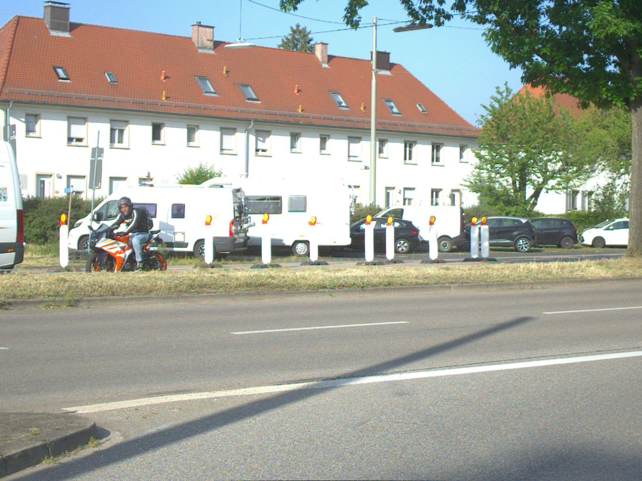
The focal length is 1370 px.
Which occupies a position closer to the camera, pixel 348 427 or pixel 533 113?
pixel 348 427

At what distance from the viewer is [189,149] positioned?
237 feet

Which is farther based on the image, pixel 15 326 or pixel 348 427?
pixel 15 326

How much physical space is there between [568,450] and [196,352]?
585cm

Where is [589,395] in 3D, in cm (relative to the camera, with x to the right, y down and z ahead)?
(237, 135, 1209)

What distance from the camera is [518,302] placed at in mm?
22756

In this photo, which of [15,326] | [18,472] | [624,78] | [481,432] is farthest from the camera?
[624,78]

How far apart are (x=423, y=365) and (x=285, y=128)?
208 feet

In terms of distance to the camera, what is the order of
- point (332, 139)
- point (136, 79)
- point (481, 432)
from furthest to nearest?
point (332, 139) → point (136, 79) → point (481, 432)

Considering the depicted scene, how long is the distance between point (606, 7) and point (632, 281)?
5827 millimetres

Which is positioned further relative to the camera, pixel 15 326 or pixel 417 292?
pixel 417 292

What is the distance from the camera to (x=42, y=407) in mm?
10311

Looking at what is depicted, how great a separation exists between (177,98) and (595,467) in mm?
64747

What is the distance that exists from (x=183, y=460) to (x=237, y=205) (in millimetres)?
37555

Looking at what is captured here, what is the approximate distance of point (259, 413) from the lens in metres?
10.3

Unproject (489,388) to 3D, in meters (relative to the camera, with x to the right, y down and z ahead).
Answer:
(1.49, 1.30, 12.13)

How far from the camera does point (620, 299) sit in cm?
2420

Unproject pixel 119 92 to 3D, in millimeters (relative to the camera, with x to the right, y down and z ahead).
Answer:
(-10235, -7466, 69812)

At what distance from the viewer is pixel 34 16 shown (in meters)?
70.4

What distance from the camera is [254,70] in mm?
78699

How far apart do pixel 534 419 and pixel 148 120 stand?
61297 millimetres

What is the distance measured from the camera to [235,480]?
7887 millimetres

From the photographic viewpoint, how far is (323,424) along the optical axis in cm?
989
